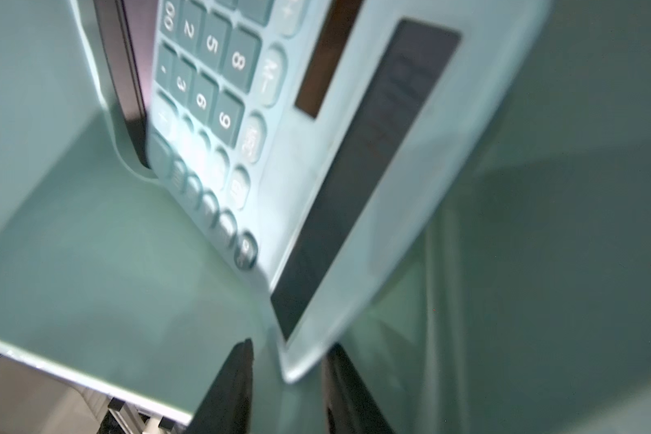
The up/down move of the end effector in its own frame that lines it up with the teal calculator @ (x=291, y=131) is 6.8cm up.
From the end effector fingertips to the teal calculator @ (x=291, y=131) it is 7.2cm.
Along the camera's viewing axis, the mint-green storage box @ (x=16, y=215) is 12.7cm out.
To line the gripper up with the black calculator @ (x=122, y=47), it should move 8.9cm to the left and 9.1cm up.
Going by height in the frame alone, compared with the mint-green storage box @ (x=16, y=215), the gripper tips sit lower.
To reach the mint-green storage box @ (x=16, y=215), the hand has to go left.
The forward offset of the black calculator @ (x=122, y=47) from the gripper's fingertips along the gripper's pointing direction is 9.8cm.
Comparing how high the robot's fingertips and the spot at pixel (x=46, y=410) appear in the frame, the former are higher.
